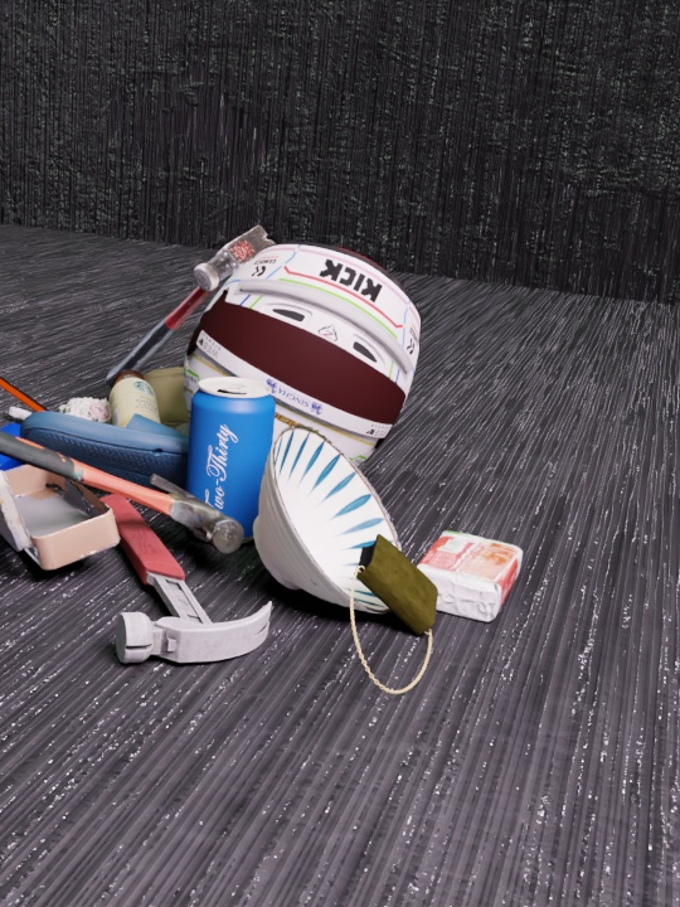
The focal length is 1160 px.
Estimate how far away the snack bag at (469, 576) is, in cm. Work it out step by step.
Endpoints: (417, 563), (512, 586)
Real span ≈ 8.5 cm
Span in pixels = √((512 − 417)² + (586 − 563)²) = 98 px
Distance = focal length × real span ÷ span in pixels = 1160 × 8.5 ÷ 98 = 100.6 cm
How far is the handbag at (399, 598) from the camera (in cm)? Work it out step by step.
Endpoints: (394, 543), (385, 693)
Real span ≈ 11.5 cm
Span in pixels = √((394 − 385)² + (693 − 543)²) = 150 px
Distance = focal length × real span ÷ span in pixels = 1160 × 11.5 ÷ 150 = 88.9 cm
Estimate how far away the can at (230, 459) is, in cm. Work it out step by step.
Endpoints: (257, 380), (244, 540)
Real span ≈ 15.2 cm
Span in pixels = √((257 − 244)² + (540 − 380)²) = 161 px
Distance = focal length × real span ÷ span in pixels = 1160 × 15.2 ÷ 161 = 109.5 cm
